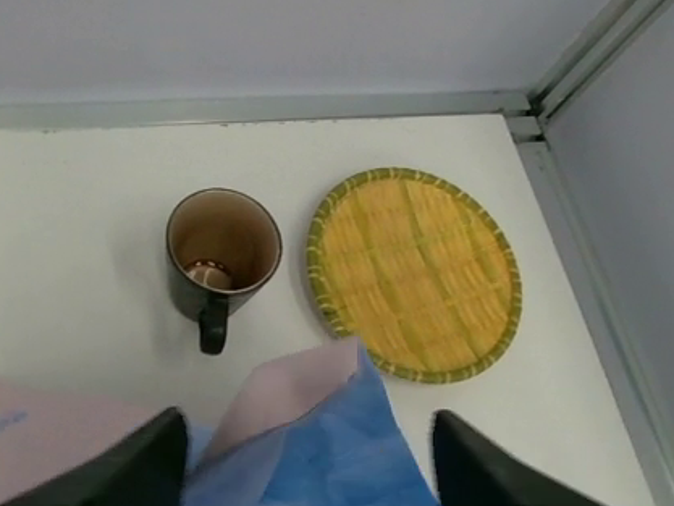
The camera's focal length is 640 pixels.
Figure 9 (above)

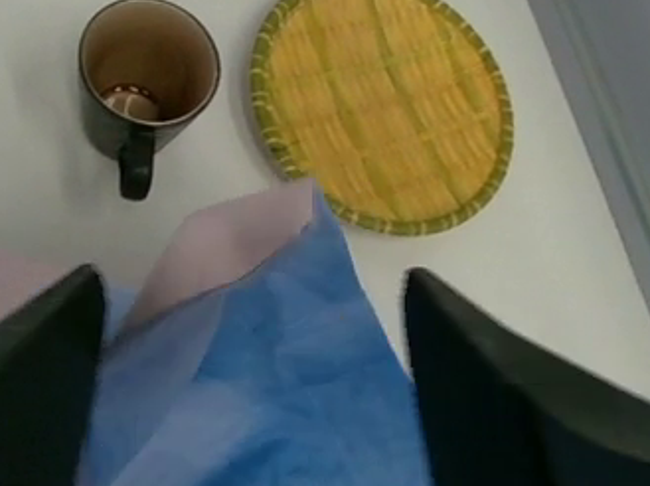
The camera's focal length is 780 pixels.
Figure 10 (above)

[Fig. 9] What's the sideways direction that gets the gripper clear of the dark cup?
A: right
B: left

A

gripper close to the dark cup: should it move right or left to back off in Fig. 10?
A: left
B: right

B

